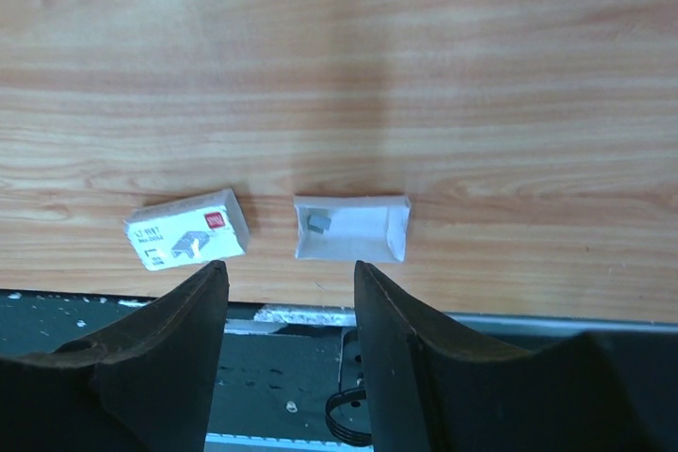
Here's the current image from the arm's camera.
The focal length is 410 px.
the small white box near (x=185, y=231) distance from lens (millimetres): 196
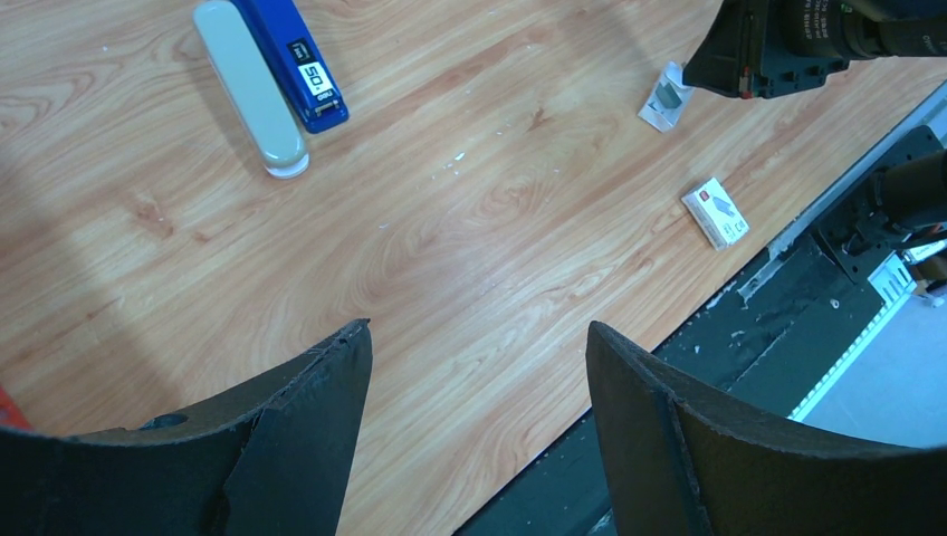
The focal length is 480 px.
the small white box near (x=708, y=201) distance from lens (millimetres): 396
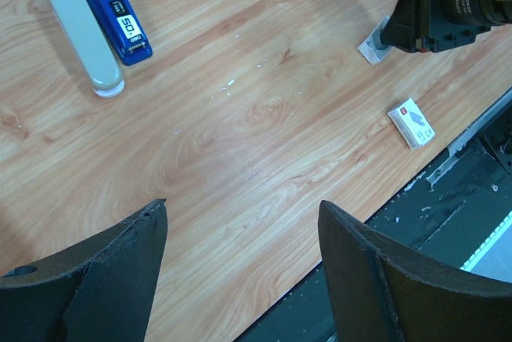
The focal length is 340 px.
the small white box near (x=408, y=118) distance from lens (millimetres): 393
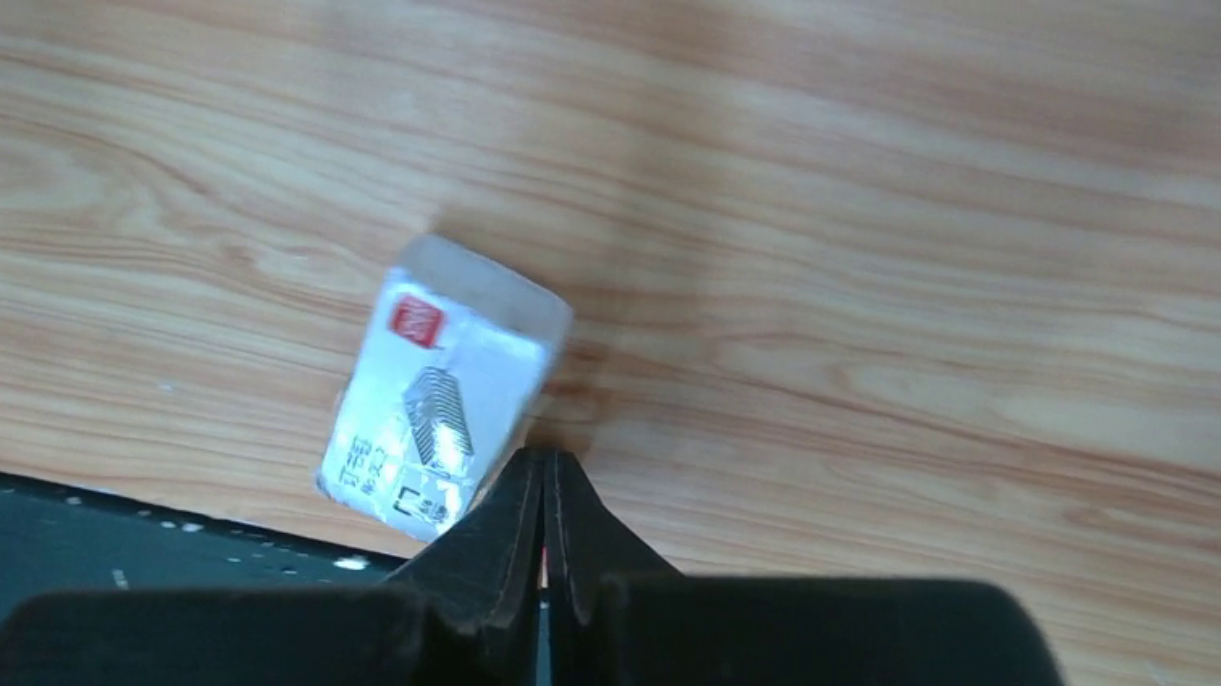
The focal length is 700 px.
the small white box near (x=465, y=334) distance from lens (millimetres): 115
